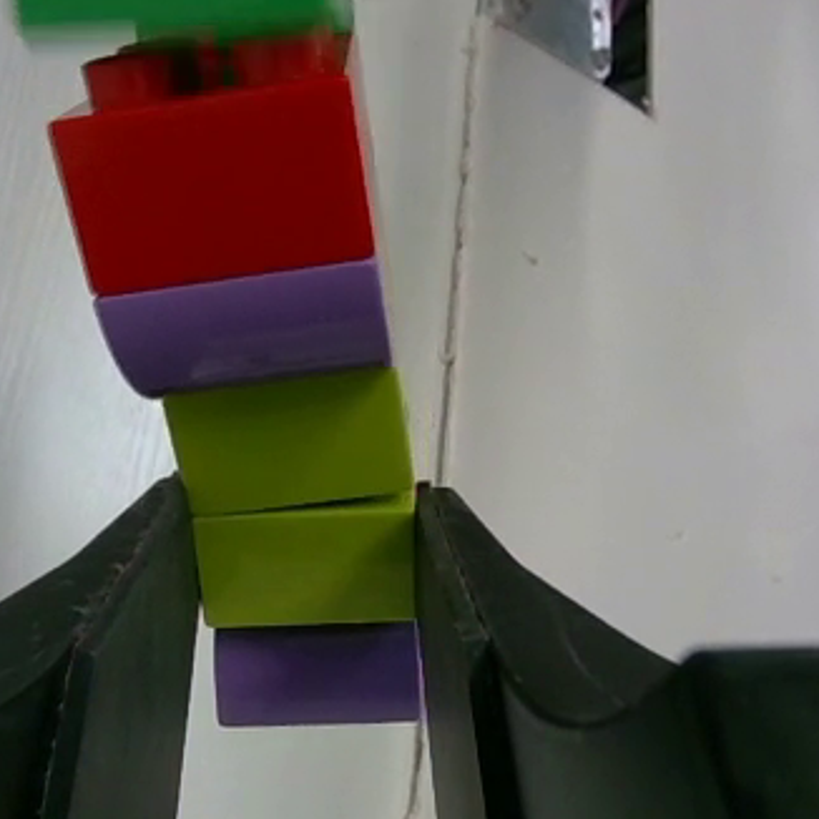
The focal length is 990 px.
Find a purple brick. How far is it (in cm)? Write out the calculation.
Position in the image: (302, 322)
Edges: (112, 350), (384, 311)
Size in pixels = sqrt((384 - 112)^2 + (350 - 311)^2) = 275 px
Physical size: about 3.1 cm
Distance from the camera = focal length * physical size / size in pixels = 990 * 3.1 / 275 = 11.2 cm
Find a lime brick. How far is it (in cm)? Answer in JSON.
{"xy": [330, 564], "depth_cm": 13.7}
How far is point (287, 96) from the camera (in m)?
0.100
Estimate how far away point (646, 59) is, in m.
0.566
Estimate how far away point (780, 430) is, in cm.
56.4
